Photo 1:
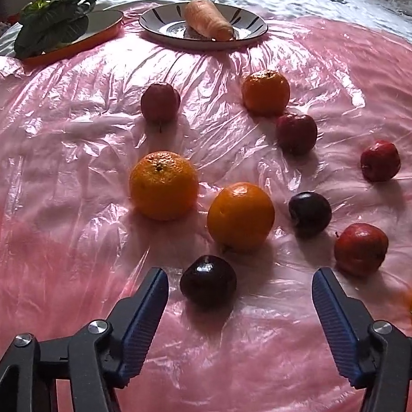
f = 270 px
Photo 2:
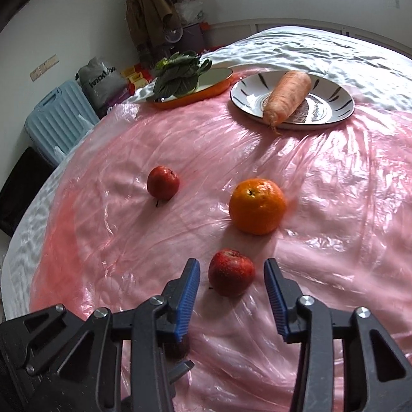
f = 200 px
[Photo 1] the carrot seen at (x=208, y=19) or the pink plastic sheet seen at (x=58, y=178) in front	the pink plastic sheet
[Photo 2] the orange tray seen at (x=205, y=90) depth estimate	27.5 cm
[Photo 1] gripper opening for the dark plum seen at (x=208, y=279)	2.7 cm
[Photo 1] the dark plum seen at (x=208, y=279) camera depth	13.2 cm
